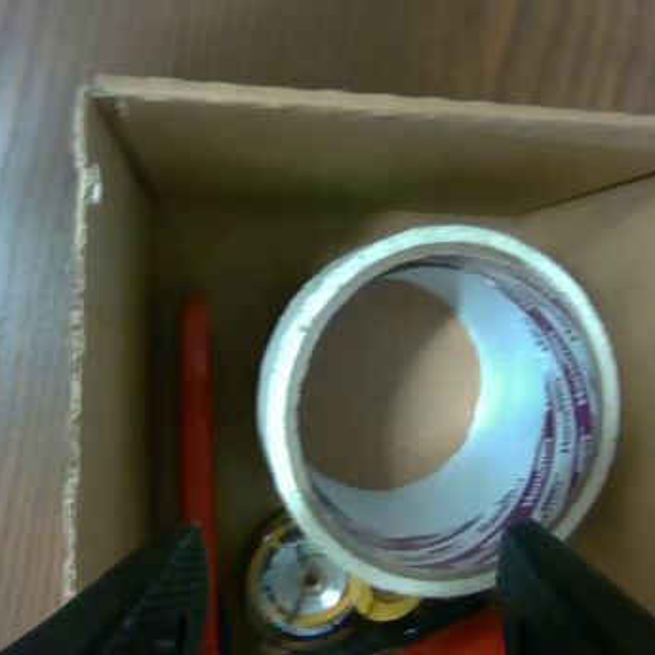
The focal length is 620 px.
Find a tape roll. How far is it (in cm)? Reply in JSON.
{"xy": [410, 535], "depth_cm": 18.3}
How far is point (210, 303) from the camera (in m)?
0.206
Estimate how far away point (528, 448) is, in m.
0.189
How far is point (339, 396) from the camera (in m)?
0.219
